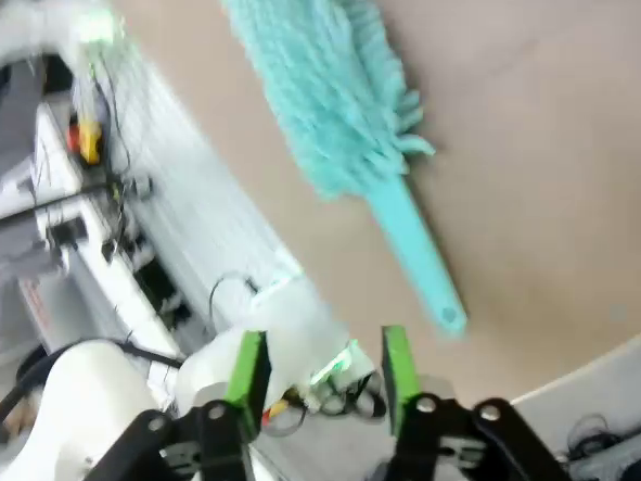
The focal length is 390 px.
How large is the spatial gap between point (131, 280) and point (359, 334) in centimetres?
63.0

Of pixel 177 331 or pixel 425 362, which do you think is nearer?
pixel 425 362

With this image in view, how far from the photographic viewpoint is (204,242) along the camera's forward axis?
29.34 inches

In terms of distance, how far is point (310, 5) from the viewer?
263 millimetres

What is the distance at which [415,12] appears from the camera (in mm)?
245

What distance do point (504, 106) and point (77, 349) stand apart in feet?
1.485

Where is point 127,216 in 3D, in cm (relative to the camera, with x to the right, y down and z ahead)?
(-46.1, -5.7, 86.0)

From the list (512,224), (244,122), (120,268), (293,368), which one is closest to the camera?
(512,224)

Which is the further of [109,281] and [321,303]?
[109,281]

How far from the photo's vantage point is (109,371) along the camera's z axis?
1.160ft

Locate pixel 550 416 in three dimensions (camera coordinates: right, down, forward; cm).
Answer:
(76.9, 58.5, 106.2)

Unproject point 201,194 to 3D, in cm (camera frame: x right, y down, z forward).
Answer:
(-22.2, -8.5, 70.5)

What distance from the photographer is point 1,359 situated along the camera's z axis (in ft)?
7.134

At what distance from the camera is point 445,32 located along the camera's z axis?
0.239 meters

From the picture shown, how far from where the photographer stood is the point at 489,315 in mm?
293

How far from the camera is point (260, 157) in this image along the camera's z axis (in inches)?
15.24

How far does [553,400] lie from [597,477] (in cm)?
32.4

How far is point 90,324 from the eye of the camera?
1007 millimetres

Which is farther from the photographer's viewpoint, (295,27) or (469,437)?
(295,27)

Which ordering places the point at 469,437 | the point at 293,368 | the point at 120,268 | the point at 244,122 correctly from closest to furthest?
the point at 469,437 < the point at 244,122 < the point at 293,368 < the point at 120,268

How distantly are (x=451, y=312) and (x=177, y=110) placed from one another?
1.987 ft

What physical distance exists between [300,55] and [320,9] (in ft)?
0.130

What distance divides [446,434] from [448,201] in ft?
0.728
